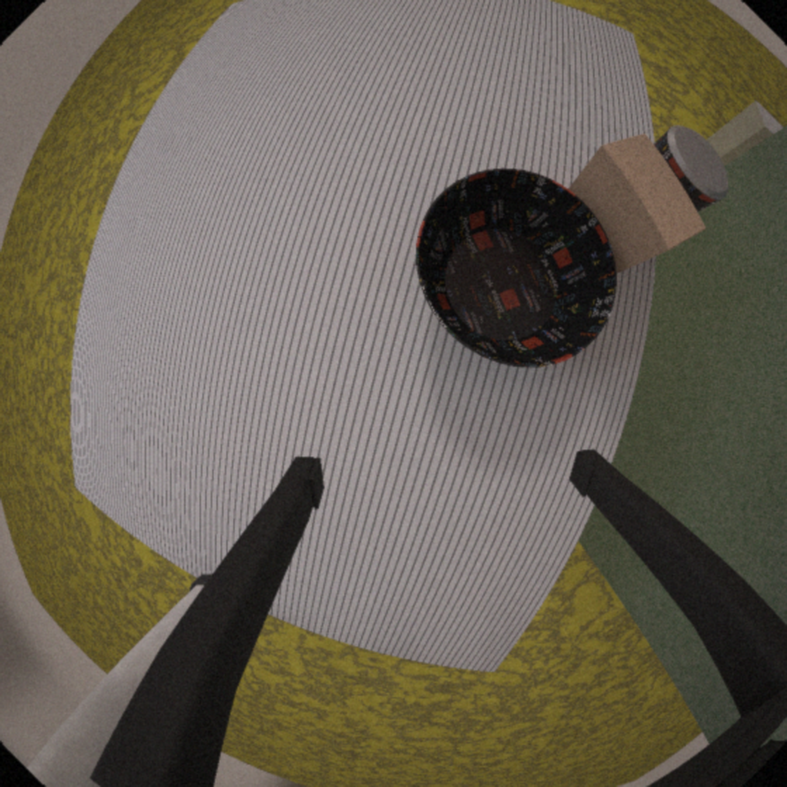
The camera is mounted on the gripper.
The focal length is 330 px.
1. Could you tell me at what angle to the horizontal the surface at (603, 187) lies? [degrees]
90
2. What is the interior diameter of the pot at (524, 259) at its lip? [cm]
14.2
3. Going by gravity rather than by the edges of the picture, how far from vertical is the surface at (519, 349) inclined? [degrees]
22
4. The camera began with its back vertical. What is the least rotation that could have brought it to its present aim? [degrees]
81
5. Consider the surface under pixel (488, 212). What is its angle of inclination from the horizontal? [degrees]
68
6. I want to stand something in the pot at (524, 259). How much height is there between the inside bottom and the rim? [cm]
6.9
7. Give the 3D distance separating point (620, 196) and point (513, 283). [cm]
12.3
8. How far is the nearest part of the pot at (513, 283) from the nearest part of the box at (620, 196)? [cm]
0.8
